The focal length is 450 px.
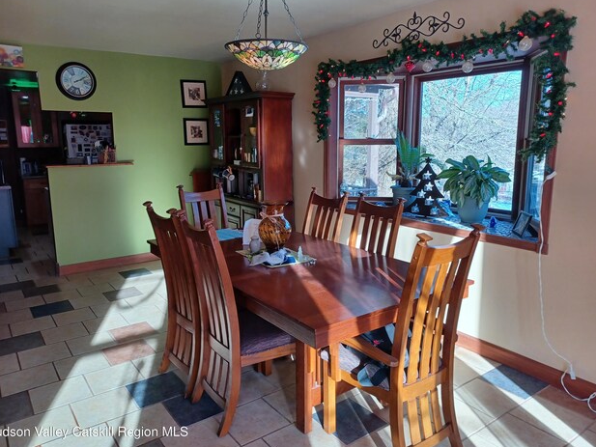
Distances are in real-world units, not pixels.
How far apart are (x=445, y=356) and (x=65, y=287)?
3771 mm

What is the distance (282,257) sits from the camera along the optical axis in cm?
249

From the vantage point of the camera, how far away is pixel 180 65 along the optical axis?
17.4ft

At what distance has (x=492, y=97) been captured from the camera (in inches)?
133

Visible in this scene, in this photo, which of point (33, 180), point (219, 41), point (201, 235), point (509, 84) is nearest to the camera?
point (201, 235)

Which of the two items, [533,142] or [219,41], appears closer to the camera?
[533,142]

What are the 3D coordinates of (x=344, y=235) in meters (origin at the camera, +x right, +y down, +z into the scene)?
(0.42, 0.10, 4.07)

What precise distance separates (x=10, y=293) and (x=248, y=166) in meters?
2.57

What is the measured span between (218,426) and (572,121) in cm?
248

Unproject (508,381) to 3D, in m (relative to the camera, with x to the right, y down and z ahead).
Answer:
(1.25, 0.94, 2.70)

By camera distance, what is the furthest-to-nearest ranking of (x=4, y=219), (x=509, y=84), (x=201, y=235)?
(x=4, y=219) → (x=509, y=84) → (x=201, y=235)

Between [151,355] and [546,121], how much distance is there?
2.82 metres

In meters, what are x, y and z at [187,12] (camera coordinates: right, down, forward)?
(-0.83, -1.59, 3.39)

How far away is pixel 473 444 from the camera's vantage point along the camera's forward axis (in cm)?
215

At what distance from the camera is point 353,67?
3718 mm

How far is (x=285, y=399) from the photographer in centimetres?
253

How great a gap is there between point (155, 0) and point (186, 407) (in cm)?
263

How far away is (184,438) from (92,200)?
345 centimetres

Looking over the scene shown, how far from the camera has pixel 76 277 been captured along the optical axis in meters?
4.70

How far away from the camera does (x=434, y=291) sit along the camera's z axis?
1.79 meters

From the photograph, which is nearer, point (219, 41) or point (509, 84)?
point (509, 84)

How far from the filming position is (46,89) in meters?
4.54
